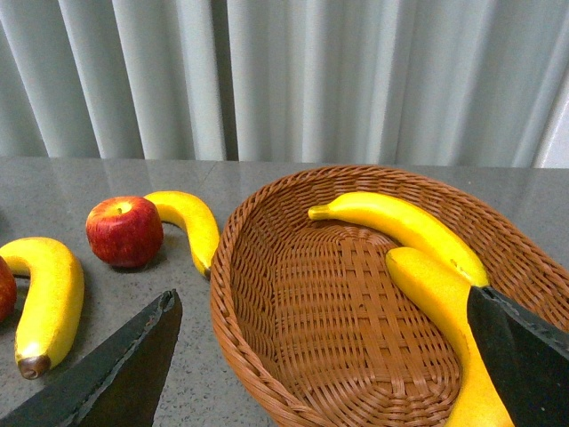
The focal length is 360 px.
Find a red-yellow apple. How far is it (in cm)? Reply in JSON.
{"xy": [123, 226], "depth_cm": 33.9}
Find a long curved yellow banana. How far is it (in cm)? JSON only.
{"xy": [46, 331], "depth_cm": 25.3}
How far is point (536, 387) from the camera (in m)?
0.076
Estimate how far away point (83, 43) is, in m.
0.553
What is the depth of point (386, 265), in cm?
33.2
